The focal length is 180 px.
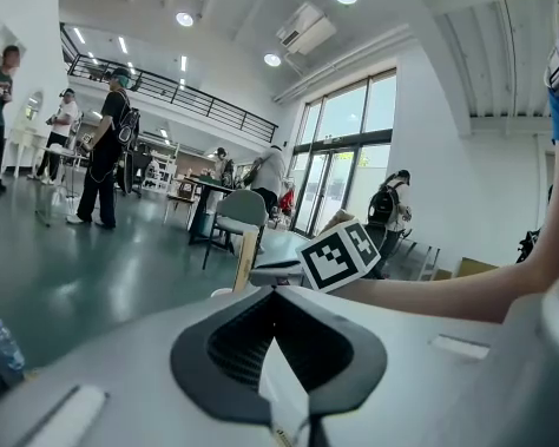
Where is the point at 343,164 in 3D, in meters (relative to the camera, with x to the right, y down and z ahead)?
(1.563, -1.395, 4.008)

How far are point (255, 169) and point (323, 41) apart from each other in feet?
15.716

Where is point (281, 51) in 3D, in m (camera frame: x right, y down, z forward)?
(0.116, -5.598, 4.243)

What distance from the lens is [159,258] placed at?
1.401m

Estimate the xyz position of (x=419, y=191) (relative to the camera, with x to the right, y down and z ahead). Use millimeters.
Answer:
(2131, -425, 2300)

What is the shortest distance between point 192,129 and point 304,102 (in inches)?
155.34

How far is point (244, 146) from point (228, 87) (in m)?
2.273

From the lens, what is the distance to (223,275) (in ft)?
5.115

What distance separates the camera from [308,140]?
517.2 centimetres

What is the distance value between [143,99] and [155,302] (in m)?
6.097

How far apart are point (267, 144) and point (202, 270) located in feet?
18.587

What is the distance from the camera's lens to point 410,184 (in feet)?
7.894

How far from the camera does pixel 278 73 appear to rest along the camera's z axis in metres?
5.339

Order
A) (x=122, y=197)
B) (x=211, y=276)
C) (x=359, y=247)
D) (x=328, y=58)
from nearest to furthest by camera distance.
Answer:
(x=359, y=247) → (x=211, y=276) → (x=122, y=197) → (x=328, y=58)

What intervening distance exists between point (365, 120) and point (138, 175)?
530.1 centimetres

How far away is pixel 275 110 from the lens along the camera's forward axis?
6060 millimetres

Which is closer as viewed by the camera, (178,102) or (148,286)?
(148,286)

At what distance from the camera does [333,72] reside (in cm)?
388.7

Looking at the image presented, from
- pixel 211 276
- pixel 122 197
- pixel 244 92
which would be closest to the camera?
pixel 211 276

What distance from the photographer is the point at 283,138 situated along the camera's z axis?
5776 mm

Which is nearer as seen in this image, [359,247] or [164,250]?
[359,247]

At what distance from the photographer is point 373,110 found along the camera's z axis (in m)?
3.350

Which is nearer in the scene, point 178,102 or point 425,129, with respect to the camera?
point 425,129
